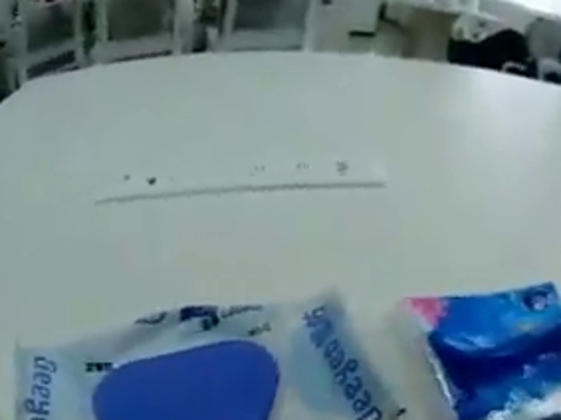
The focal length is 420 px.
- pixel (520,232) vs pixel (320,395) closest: Pixel (320,395)
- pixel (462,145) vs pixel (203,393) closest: Pixel (203,393)
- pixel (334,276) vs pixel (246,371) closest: Pixel (246,371)
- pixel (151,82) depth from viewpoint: 726 millimetres
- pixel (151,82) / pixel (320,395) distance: 672 millimetres
